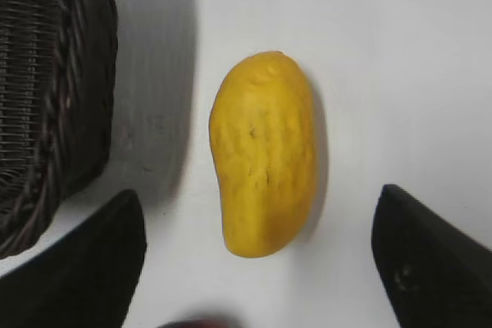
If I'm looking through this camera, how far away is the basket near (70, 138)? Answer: I'd say 17.8 centimetres.
